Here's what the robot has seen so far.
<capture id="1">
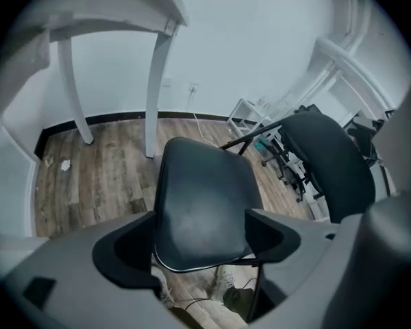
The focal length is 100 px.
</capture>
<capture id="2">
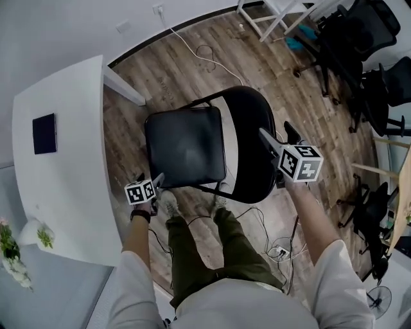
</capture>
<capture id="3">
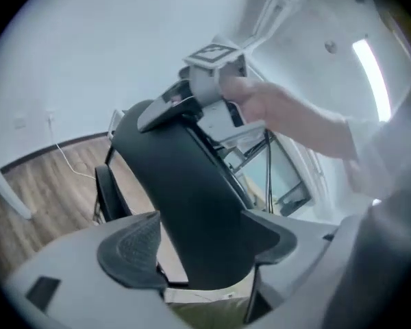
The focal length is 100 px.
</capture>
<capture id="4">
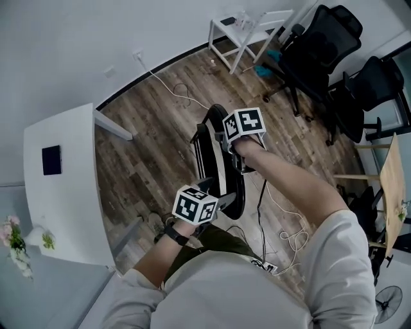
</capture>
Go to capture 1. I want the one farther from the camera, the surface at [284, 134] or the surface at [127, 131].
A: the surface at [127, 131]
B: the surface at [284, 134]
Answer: B
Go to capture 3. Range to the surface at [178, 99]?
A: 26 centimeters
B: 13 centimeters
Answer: B
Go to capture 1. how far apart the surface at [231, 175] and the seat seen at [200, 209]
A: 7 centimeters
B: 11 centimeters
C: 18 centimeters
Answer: C
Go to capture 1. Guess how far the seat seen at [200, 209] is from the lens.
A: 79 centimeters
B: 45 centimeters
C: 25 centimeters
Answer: C
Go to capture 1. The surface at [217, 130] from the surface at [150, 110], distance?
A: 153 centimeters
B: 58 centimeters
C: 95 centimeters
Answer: C
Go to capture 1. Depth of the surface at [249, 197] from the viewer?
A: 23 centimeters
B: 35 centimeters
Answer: B
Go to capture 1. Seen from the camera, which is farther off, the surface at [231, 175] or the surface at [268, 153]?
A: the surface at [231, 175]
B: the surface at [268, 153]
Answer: B
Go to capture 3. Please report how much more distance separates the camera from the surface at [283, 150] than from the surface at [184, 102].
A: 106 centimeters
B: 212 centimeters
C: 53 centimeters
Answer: B
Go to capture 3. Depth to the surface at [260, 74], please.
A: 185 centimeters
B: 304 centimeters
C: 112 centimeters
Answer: C
